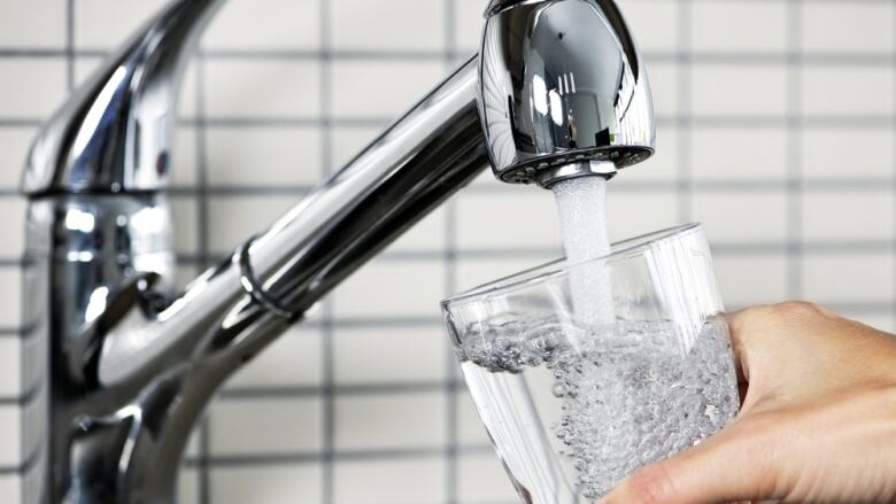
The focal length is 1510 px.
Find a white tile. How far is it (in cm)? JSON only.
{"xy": [262, 88], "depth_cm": 63.3}
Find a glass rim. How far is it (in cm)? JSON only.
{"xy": [563, 266], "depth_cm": 41.8}
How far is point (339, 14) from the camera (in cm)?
63.8
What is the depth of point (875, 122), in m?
0.685
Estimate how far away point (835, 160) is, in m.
0.683
